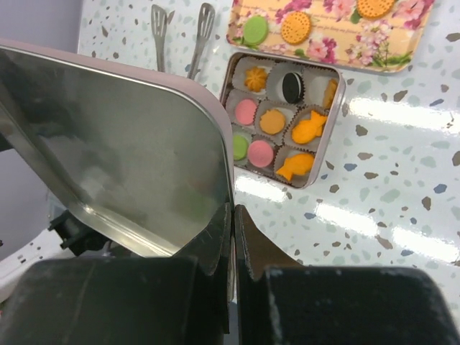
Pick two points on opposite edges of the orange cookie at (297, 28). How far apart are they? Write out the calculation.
Real size ≈ 4.6 cm
Edges: (281, 28), (310, 28)
Size in the image = 310 - 281 = 29 px
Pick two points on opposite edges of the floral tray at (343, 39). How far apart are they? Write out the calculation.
Real size ≈ 29.4 cm
Edges: (227, 36), (420, 36)
Size in the image = 420 - 227 = 193 px
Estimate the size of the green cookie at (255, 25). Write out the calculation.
Real size ≈ 4.8 cm
Edges: (255, 16), (255, 44)
Size in the image = 44 - 16 = 28 px
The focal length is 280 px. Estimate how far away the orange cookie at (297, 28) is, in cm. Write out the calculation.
Distance from the camera = focal length * real size / size in the image = 280 * 4.6 / 29 = 44.4 cm
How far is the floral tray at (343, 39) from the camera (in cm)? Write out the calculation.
Distance from the camera = focal length * real size / size in the image = 280 * 29.4 / 193 = 42.7 cm
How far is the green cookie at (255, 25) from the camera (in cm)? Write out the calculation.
Distance from the camera = focal length * real size / size in the image = 280 * 4.8 / 28 = 48.0 cm
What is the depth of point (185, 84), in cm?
10.9
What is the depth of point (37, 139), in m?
0.22
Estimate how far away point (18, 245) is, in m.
0.76
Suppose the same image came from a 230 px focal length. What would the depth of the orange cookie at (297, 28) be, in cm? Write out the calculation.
Distance from the camera = focal length * real size / size in the image = 230 * 4.6 / 29 = 36.5 cm
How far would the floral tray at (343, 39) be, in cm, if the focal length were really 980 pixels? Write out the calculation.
Distance from the camera = focal length * real size / size in the image = 980 * 29.4 / 193 = 149.3 cm
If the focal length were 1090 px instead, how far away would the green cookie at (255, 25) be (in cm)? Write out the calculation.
Distance from the camera = focal length * real size / size in the image = 1090 * 4.8 / 28 = 186.9 cm
